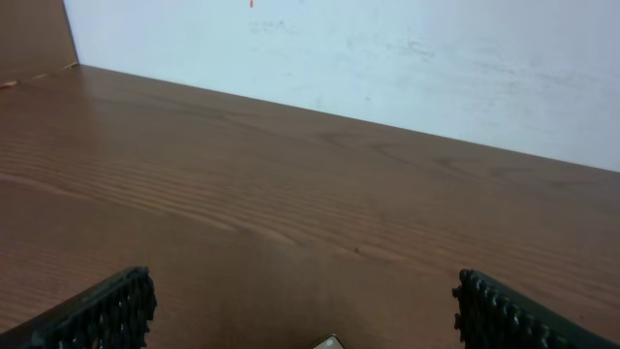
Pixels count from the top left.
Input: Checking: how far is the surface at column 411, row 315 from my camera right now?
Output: 27.7 centimeters.
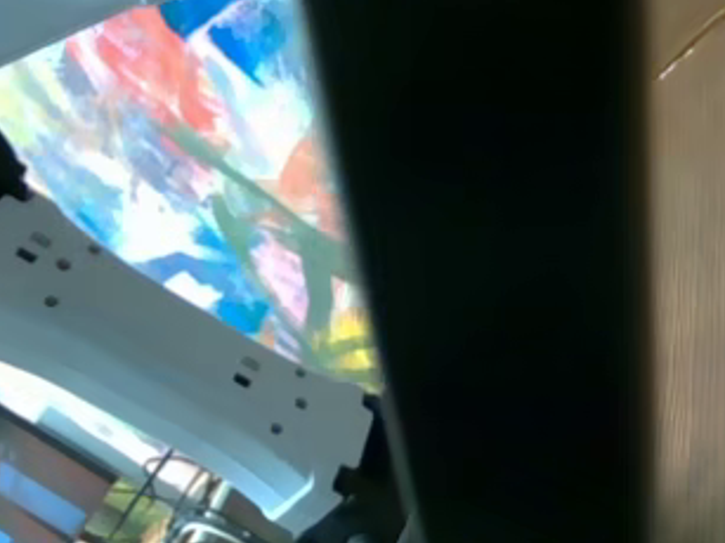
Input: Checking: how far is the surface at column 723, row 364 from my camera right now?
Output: 42.7 centimeters.
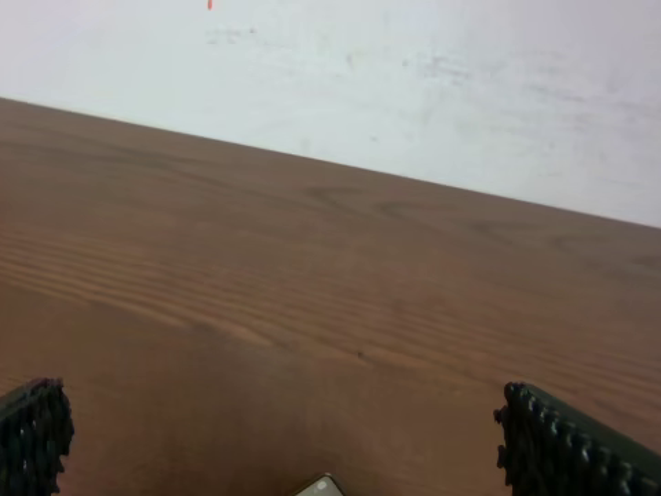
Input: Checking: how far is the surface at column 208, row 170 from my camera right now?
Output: 52.8 centimeters.
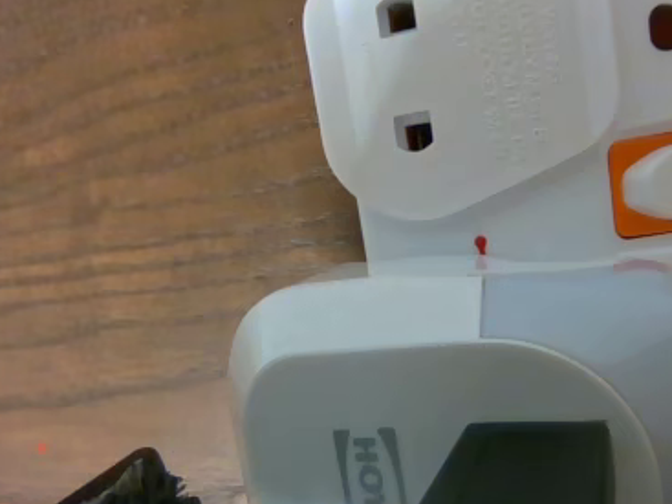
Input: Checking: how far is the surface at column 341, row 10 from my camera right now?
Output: 9.7 centimeters.
